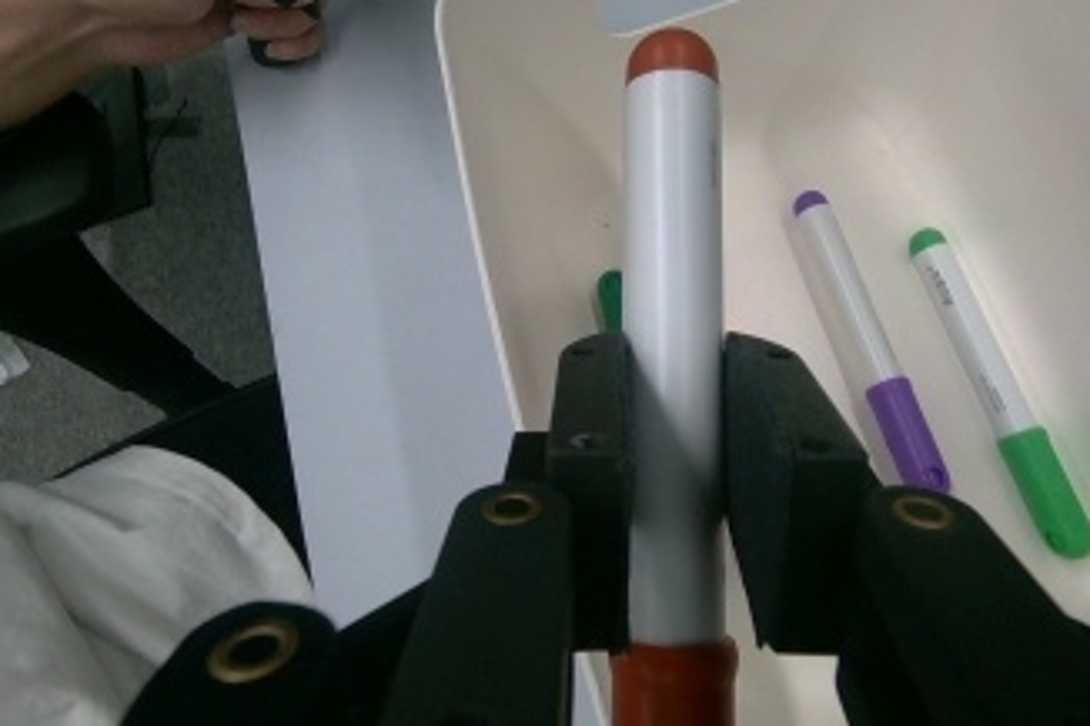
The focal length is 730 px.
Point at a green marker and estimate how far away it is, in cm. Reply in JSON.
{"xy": [1001, 393], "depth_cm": 27.1}
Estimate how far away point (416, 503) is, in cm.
31.3
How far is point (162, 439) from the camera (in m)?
0.52
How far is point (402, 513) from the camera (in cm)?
31.2
